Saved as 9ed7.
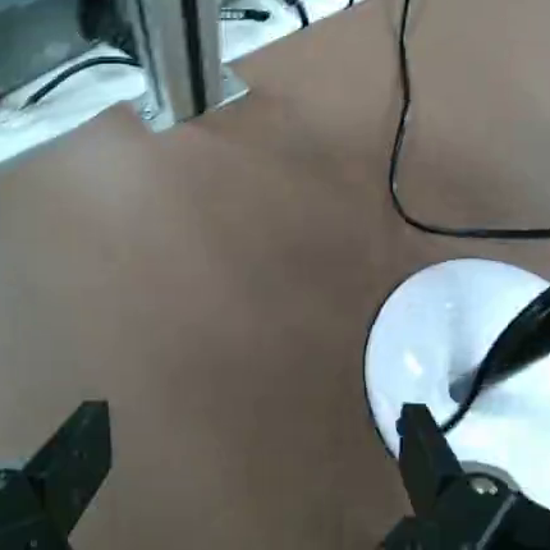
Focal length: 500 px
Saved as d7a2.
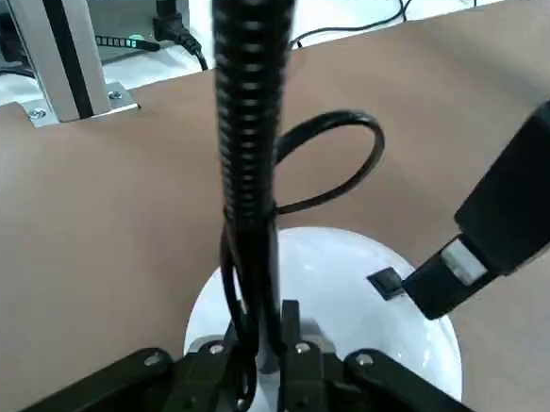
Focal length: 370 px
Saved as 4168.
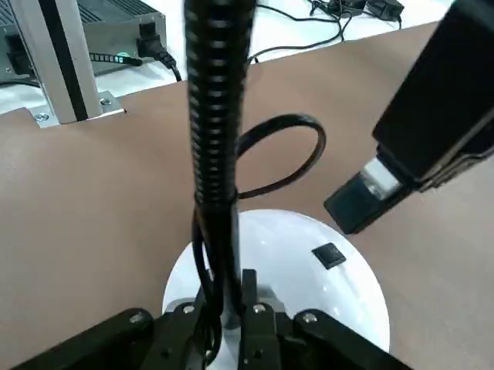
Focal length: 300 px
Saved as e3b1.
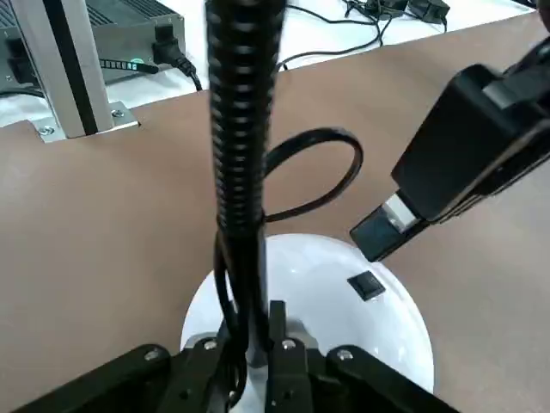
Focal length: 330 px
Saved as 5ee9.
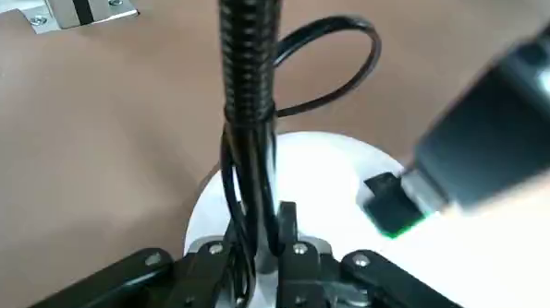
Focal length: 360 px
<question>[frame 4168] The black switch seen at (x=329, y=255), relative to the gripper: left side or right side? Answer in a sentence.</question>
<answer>I'd say right.</answer>
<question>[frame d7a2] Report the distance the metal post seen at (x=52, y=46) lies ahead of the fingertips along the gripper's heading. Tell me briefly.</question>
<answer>Something like 9.6 cm.</answer>
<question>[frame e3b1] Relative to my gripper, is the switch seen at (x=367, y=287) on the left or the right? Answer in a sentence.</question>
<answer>I'd say right.</answer>
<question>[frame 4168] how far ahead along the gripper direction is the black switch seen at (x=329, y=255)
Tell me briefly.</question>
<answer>Roughly 5.0 cm.</answer>
